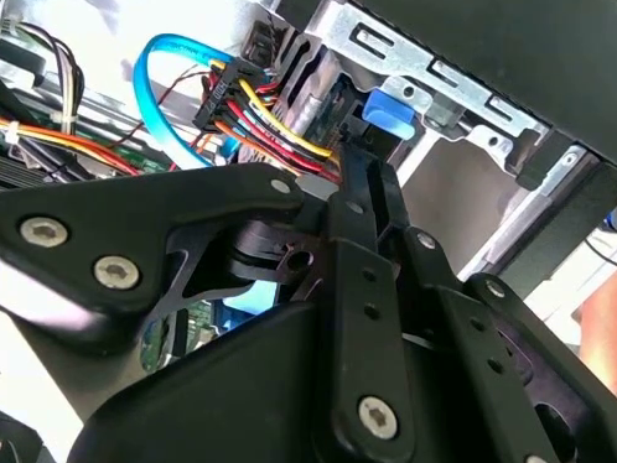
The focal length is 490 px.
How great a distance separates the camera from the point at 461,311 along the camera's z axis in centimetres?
9.6

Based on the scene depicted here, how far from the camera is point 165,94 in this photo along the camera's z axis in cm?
29.9

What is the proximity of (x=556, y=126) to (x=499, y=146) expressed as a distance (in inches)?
0.82

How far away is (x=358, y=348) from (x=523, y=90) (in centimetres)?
9.9

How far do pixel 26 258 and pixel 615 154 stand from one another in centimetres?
16.1

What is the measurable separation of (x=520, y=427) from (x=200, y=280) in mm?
68

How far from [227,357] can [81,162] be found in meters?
0.211

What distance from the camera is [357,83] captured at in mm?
150

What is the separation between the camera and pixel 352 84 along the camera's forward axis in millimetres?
155

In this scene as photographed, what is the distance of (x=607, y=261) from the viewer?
16.56 inches

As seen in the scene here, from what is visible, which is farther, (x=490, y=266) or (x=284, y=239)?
(x=490, y=266)

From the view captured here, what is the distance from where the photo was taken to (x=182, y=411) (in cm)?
6.3

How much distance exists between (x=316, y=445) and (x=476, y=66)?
10.7cm

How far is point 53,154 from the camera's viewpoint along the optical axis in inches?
9.09

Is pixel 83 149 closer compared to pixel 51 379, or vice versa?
pixel 51 379

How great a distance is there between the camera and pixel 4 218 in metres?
0.070

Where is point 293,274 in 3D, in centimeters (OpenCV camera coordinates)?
(-0.3, 1.0, 11.3)

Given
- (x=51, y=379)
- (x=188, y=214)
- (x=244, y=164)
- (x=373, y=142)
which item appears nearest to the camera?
(x=51, y=379)

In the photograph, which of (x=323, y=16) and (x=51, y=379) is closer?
(x=51, y=379)

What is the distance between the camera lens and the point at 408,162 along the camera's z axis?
0.168 m

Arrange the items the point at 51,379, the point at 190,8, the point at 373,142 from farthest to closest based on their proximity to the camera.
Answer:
1. the point at 190,8
2. the point at 373,142
3. the point at 51,379

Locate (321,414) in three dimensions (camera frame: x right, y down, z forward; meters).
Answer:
(0.002, 0.024, 0.066)

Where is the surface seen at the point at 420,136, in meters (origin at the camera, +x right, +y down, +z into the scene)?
(0.038, -0.032, 0.162)
